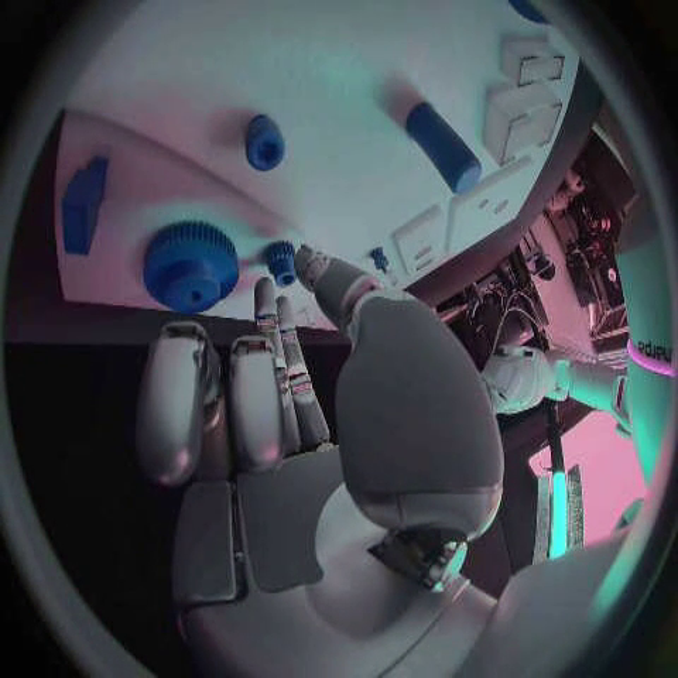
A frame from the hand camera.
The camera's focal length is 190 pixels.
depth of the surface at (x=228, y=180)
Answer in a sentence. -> I'd say 0.064 m.
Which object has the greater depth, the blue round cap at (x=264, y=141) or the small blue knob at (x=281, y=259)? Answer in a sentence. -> It would be the small blue knob.
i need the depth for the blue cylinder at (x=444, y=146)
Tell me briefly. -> 0.056 m.
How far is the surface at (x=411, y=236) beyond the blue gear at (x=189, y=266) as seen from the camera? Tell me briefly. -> 0.081 m.
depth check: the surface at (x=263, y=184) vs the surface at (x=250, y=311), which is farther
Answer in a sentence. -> The surface at (x=250, y=311) is the farther one.
